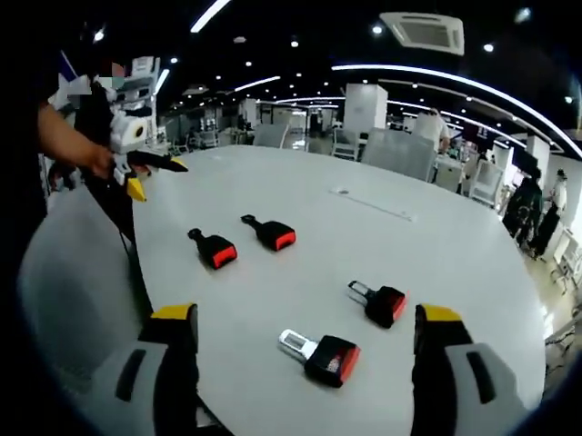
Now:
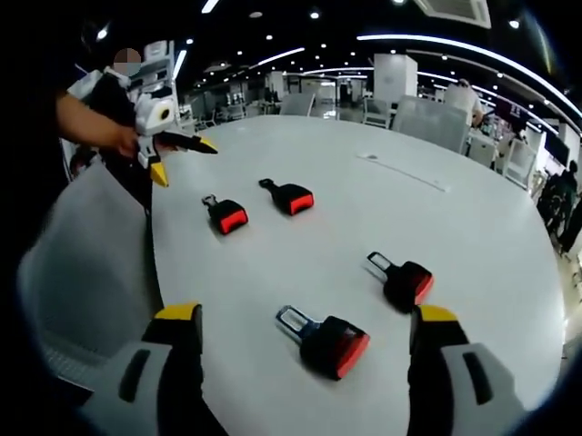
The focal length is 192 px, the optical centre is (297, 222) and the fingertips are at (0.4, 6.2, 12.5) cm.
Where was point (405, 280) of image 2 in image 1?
[382, 301]
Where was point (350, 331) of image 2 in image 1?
[344, 346]
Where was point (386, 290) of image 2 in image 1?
[367, 311]
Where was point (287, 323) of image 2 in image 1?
[289, 345]
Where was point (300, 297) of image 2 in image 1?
[294, 323]
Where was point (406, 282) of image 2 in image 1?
[383, 304]
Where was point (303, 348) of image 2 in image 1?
[306, 363]
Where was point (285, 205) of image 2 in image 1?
[271, 242]
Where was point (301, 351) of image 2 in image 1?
[305, 366]
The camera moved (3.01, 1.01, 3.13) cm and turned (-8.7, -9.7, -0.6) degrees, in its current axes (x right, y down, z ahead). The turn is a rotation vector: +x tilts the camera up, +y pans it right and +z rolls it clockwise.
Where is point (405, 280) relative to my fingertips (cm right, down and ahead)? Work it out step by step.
In image 1: (382, 301)
Lens distortion: too large to triangulate
Estimated depth ≈ 17.3 cm
Right of the camera ≈ 11.3 cm
Down from the camera ≈ 6.1 cm
From the fingertips = (right, down, depth) - fingertips = (11.3, 6.1, 17.3) - (0.4, 6.2, 12.5) = (10.9, -0.1, 4.8) cm
Would the fingertips close on that exact spot? no
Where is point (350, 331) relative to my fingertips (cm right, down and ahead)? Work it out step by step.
In image 1: (344, 346)
Lens distortion: large, but it mostly cancels out here
Without the rotation = (344, 346) rotated by (8.7, 9.7, 0.6) degrees = (374, 314)
Disparity in x = 374 - 350 = 24 px
Pixels from centre = 374 - 297 = 77 px
Depth = (focal length · move right - pixels from centre · move ahead) / disparity = (192 · 3.01 - 77 · 3.13) / 24 = (577.92 - 241.01) / 24 = 336.91 / 24 = 14.0 cm
Right of the camera ≈ 4.5 cm
Down from the camera ≈ 9.3 cm
From the fingertips = (right, down, depth) - fingertips = (4.5, 9.3, 14.0) - (0.4, 6.2, 12.5) = (4.1, 3.1, 1.5) cm
Would the fingertips close on that exact spot? no
